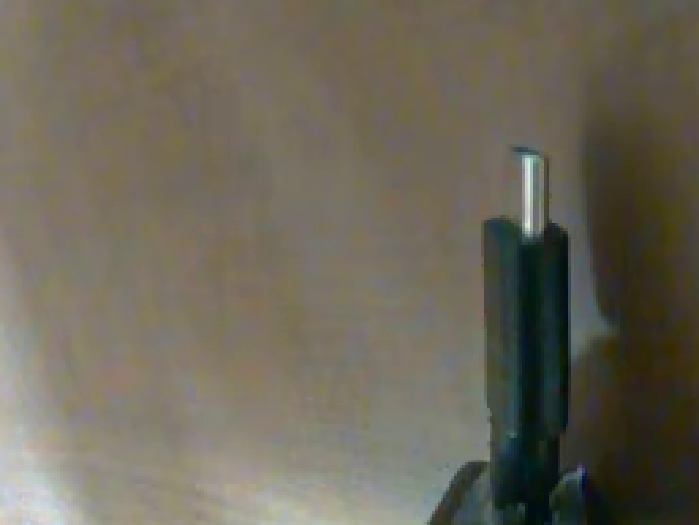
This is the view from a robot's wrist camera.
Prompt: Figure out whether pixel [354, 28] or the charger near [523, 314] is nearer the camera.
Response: Going with the charger near [523, 314].

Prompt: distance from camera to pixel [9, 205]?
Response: Somewhere near 20.9 cm.

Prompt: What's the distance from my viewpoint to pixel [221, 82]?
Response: Pixel [221, 82] sits about 12.8 cm away.

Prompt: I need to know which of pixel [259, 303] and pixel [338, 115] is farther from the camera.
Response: That's pixel [259, 303].

